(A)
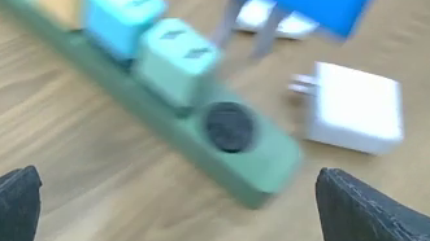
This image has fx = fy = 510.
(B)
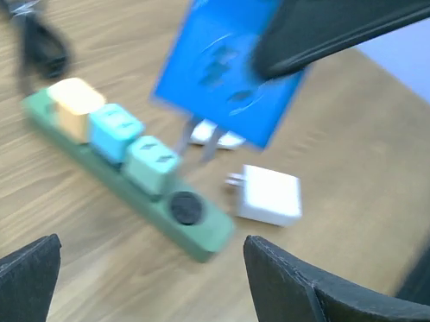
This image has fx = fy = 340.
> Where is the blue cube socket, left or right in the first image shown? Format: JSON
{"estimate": "left"}
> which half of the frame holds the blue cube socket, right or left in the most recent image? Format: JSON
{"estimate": "left"}
